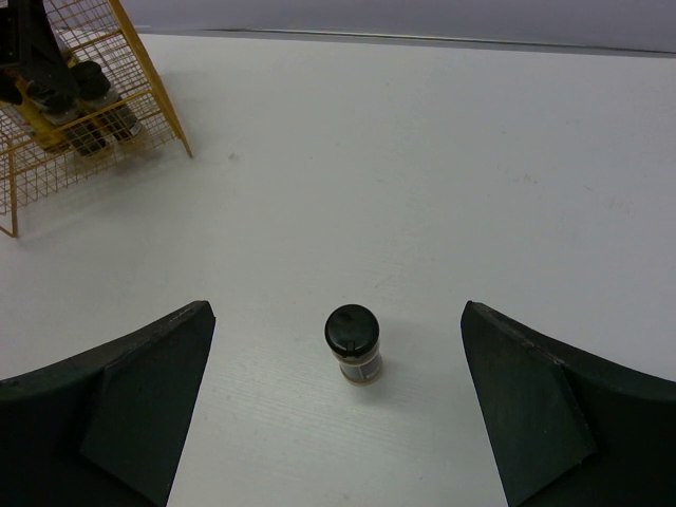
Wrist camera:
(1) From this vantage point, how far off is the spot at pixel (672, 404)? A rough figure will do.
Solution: 5 centimeters
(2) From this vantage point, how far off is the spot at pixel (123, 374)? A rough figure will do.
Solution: 9 centimeters
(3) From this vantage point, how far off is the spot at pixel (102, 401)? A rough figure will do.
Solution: 8 centimeters
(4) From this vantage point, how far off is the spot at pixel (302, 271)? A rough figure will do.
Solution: 46 centimeters
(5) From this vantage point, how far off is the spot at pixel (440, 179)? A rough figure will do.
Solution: 50 centimeters
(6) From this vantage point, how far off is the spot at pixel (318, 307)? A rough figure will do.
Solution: 43 centimeters
